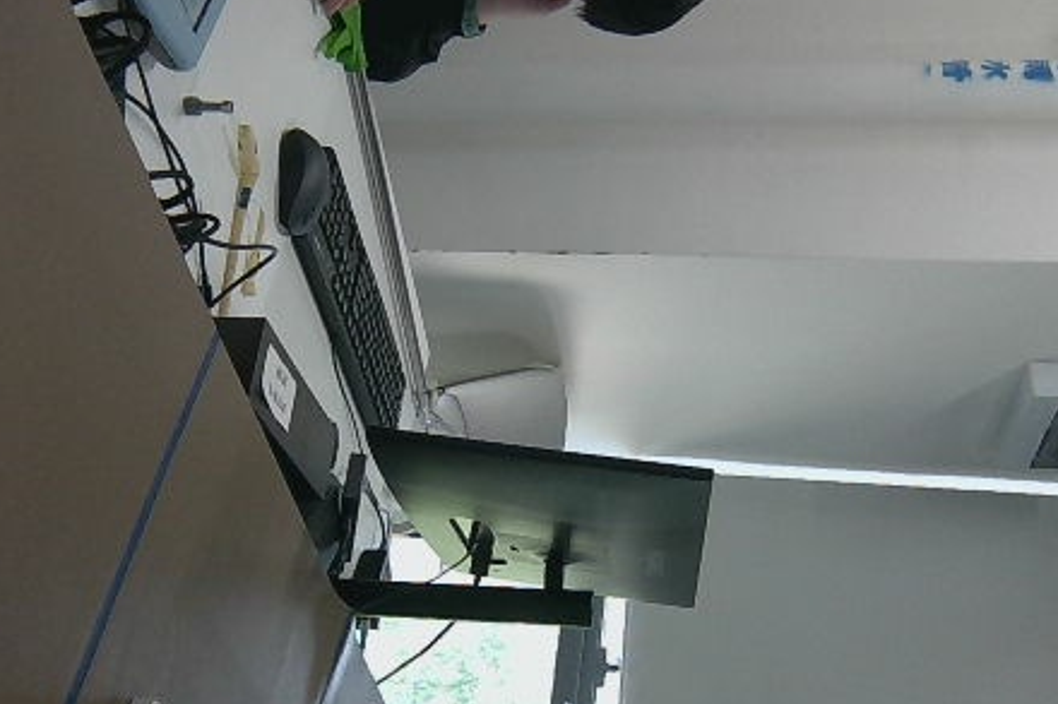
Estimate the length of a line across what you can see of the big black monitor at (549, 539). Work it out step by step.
True size ~ 31.2 cm
Edges: (413, 522), (701, 558)
Apparent size = sqrt((701 - 413)**2 + (558 - 522)**2) = 290 px
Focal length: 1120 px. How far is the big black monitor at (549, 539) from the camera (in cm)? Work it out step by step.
Distance from the camera = focal length * true size / apparent size = 1120 * 31.2 / 290 = 120.5 cm
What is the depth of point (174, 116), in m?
0.912
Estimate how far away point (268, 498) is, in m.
0.884
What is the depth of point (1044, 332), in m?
2.329
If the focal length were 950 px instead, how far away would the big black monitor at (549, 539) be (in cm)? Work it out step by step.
Distance from the camera = focal length * true size / apparent size = 950 * 31.2 / 290 = 102.2 cm
